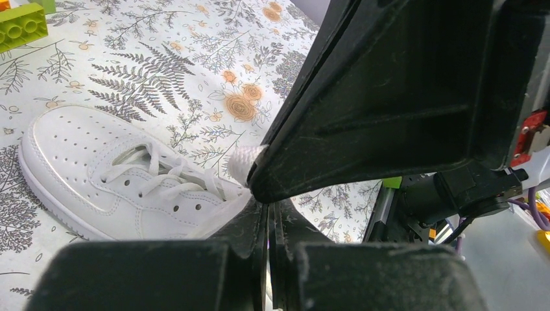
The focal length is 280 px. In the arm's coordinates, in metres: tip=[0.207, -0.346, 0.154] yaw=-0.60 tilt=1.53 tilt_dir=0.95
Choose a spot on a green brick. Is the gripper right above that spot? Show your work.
Green brick: at (23, 28)
Where the gripper would land: (272, 193)
Offset right in the picture ≈ -0.211 m
Offset up in the picture ≈ 0.186 m
Picture right, in the arm's axes = (cos(yaw), sin(yaw)) = (cos(-0.60), sin(-0.60)) = (0.825, -0.565)
Picture up, in the arm's axes = (-sin(yaw), cos(yaw)) = (0.565, 0.825)
Move = offset right · picture right + offset up · picture up = -0.211 · (0.825, -0.565) + 0.186 · (0.565, 0.825) = (-0.069, 0.273) m
Goal = tip + move = (0.207, -0.346) + (-0.069, 0.273) = (0.138, -0.073) m
Length of the move = √((-0.069)² + 0.273²) = 0.282 m
Lined up (within 0.02 m)? 0.282 ≥ 0.02, so no
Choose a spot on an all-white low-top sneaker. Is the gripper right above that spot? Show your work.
All-white low-top sneaker: at (117, 184)
Where the gripper would land: (272, 193)
Offset right in the picture ≈ -0.078 m
Offset up in the picture ≈ 0.022 m
Picture right, in the arm's axes = (cos(yaw), sin(yaw)) = (cos(-0.60), sin(-0.60)) = (0.825, -0.565)
Picture up, in the arm's axes = (-sin(yaw), cos(yaw)) = (0.565, 0.825)
Move = offset right · picture right + offset up · picture up = -0.078 · (0.825, -0.565) + 0.022 · (0.565, 0.825) = (-0.052, 0.062) m
Goal = tip + move = (0.207, -0.346) + (-0.052, 0.062) = (0.155, -0.284) m
Length of the move = √((-0.052)² + 0.062²) = 0.081 m
Lined up (within 0.02 m)? 0.081 ≥ 0.02, so no
